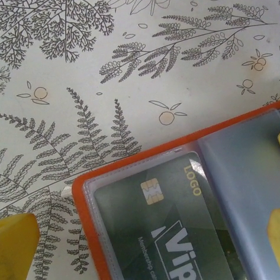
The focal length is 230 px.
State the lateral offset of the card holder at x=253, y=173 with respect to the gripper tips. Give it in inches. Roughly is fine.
2 in right.
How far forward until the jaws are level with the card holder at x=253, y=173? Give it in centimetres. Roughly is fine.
3 cm.
